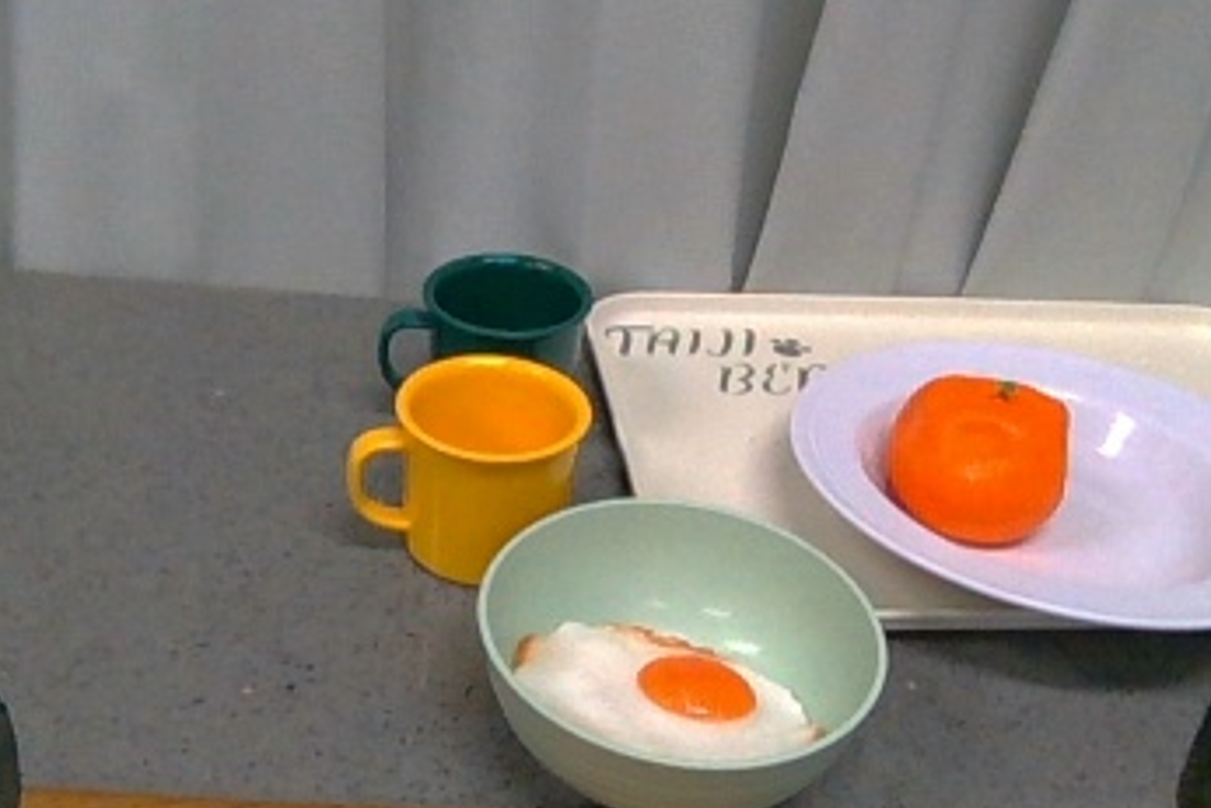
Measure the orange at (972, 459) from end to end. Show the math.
Physical span ≈ 6.9 cm
Opposite edges: (890, 459), (1065, 459)
Span in pixels = 1065 - 890 = 175 px
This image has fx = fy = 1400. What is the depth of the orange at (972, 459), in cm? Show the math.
Depth = focal length × physical span / span in pixels = 1400 × 6.9 / 175 = 55.2 cm
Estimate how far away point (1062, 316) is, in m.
0.756
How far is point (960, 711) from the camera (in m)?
0.516
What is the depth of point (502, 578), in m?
0.487
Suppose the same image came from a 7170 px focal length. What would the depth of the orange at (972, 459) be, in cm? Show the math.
Depth = focal length × physical span / span in pixels = 7170 × 6.9 / 175 = 282.7 cm
